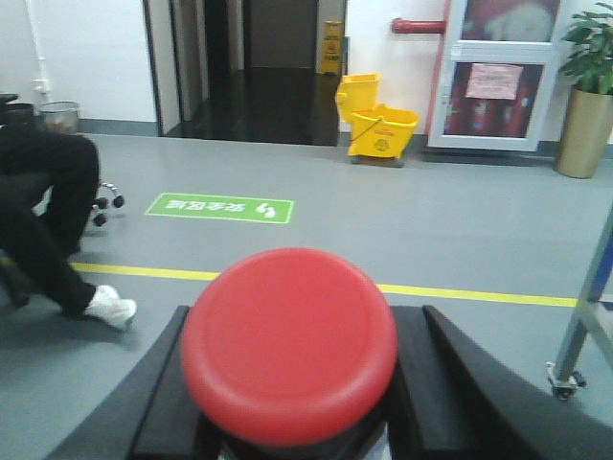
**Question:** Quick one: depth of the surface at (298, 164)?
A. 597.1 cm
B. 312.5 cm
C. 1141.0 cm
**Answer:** B. 312.5 cm

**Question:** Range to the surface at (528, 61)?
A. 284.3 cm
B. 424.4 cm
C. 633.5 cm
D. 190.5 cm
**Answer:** A. 284.3 cm

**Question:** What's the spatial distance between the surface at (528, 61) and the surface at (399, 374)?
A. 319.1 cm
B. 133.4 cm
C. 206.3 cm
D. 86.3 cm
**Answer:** A. 319.1 cm

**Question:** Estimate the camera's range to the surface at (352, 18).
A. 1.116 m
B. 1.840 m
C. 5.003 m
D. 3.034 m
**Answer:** D. 3.034 m

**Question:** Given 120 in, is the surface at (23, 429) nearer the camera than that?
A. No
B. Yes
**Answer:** B. Yes

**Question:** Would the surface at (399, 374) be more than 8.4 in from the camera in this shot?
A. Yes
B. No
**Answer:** B. No

